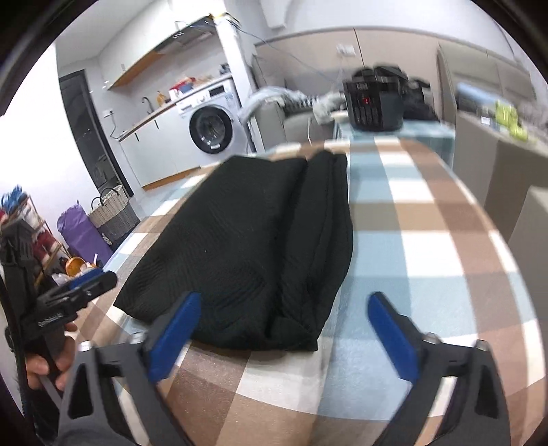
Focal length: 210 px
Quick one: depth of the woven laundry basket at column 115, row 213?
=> Roughly 41.7 inches
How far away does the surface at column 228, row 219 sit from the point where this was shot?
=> Roughly 10.5 inches
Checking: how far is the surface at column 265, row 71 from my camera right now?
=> Roughly 55.4 inches
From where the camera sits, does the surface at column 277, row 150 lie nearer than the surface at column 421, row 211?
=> No
